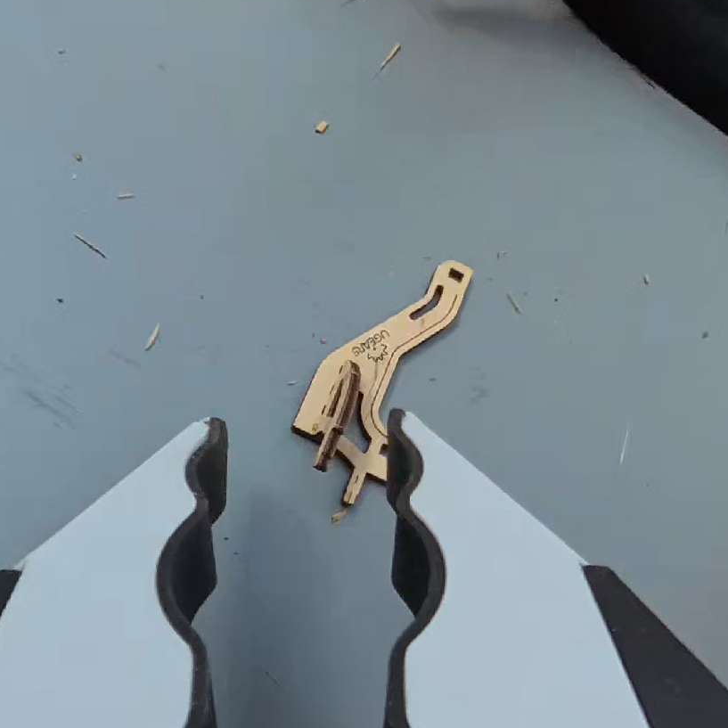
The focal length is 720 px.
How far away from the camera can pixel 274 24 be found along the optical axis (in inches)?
8.99

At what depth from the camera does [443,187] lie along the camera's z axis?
0.224 meters

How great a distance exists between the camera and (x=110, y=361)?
6.72 inches

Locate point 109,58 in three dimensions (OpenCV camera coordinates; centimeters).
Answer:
(-7.1, -7.9, 20.6)

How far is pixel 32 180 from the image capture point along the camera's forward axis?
18.4 centimetres

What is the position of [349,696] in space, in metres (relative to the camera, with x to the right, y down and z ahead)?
(-0.004, 0.078, 0.156)

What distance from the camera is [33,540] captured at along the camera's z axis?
14.8 cm

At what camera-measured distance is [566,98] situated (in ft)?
0.834

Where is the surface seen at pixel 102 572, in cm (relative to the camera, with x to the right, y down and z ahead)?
(-3.5, 2.8, 8.7)

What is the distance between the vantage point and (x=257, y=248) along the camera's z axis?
0.197 m

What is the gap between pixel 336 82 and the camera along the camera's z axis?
227 mm

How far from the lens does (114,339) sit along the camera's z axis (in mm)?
174
